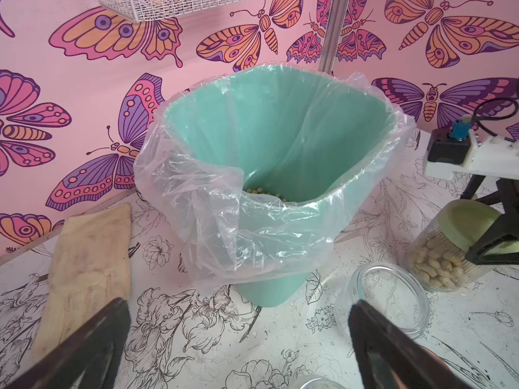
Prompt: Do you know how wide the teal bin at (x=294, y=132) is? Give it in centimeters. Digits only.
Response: 22

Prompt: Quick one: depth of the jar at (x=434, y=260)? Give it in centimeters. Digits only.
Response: 33

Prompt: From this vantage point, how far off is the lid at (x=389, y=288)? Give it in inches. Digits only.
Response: 15

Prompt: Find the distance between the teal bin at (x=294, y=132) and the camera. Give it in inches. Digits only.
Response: 14

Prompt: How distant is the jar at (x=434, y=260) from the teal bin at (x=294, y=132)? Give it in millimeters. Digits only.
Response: 271

